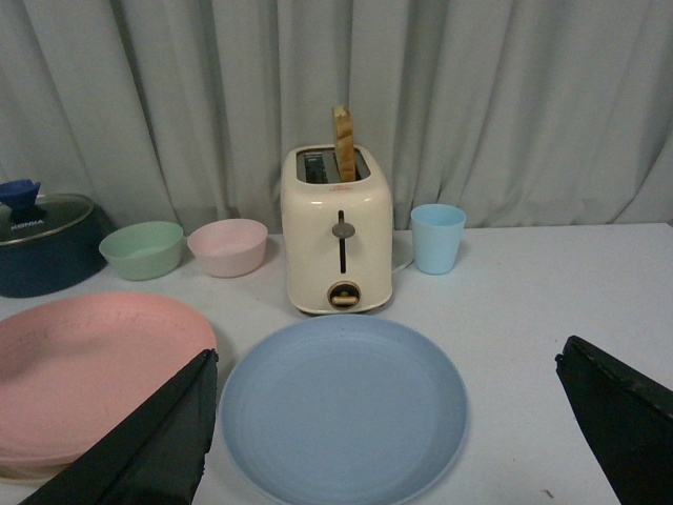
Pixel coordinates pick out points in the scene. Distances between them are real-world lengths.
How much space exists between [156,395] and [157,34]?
0.592m

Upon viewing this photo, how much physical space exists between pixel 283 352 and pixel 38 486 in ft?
0.765

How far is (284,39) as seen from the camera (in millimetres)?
531

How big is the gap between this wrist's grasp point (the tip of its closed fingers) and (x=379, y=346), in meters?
0.372

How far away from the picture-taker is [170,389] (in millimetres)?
84

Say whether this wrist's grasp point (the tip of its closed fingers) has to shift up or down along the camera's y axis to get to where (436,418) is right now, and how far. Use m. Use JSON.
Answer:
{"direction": "down", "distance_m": 0.124}

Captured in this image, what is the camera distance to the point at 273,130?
611 millimetres

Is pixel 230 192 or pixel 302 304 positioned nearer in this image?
pixel 302 304

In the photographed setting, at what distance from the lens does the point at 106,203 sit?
2.167 ft

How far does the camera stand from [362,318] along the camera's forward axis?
1.586ft

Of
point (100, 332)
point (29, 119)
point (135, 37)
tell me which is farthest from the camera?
point (29, 119)

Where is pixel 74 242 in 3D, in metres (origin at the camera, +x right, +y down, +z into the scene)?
(-0.367, -0.021, 0.581)

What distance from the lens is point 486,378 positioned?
1.417 ft

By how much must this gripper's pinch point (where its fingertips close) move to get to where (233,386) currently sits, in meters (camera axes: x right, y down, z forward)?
(-0.107, 0.102, 0.302)

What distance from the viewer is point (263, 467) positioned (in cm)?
34.1

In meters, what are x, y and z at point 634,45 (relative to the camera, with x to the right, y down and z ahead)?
(0.401, -0.285, 0.559)

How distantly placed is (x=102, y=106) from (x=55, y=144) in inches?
4.18

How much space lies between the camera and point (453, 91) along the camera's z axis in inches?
22.77

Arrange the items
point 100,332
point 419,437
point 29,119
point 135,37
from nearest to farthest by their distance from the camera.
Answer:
point 419,437, point 100,332, point 135,37, point 29,119

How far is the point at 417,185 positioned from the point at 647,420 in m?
0.612

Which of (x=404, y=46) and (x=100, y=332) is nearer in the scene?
(x=100, y=332)

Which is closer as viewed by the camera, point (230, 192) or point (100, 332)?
point (100, 332)

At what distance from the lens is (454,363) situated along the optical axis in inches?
17.76

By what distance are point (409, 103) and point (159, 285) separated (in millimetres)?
444

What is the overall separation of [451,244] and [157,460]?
543 millimetres

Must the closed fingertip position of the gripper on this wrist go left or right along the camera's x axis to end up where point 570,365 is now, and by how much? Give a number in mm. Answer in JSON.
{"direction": "right", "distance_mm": 47}

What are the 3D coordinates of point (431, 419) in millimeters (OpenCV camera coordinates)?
(86, 147, 380)
